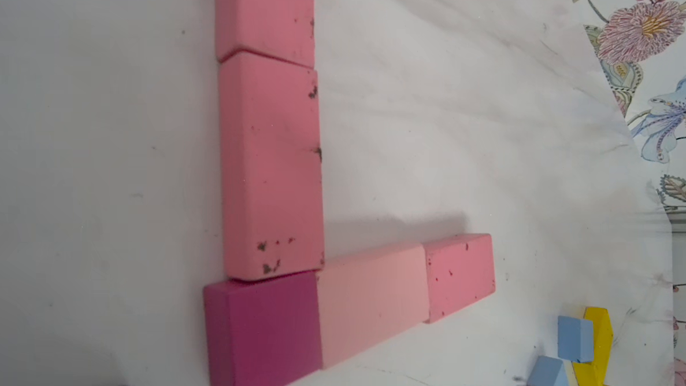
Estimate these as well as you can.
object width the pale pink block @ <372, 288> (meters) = 0.031
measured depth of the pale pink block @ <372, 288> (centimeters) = 13.9
